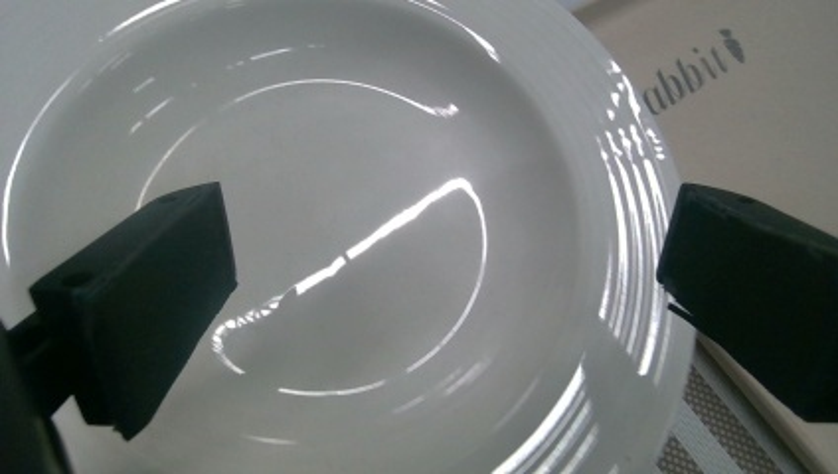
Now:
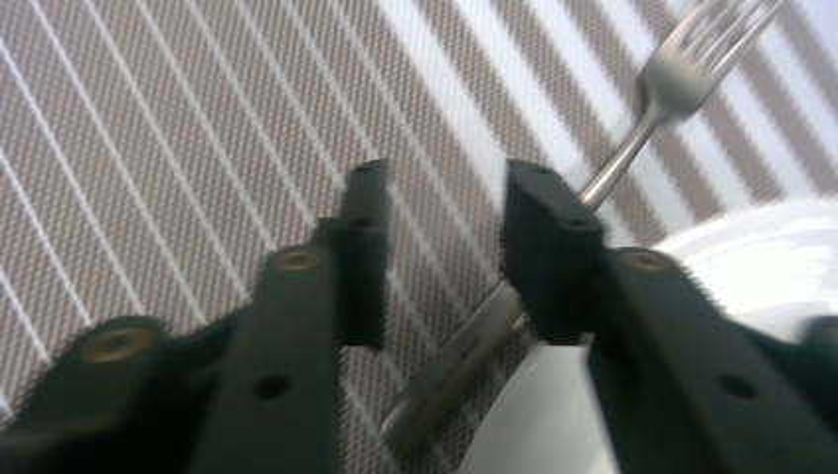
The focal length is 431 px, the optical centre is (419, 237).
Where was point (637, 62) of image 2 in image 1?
out of view
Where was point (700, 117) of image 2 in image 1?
out of view
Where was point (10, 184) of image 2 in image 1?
out of view
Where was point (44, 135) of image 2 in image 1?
out of view
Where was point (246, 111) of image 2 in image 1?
out of view
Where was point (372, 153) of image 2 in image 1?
out of view
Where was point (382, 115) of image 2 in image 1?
out of view
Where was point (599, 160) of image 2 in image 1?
out of view
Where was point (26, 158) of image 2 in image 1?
out of view
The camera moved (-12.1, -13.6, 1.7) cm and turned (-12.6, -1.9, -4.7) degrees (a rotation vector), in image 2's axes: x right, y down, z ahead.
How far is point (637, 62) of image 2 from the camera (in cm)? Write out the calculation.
In image 1: out of view, so can't triangulate
Depth by eye: about 13.9 cm
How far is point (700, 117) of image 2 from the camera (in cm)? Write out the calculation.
In image 1: out of view, so can't triangulate
Depth by eye: about 13.9 cm
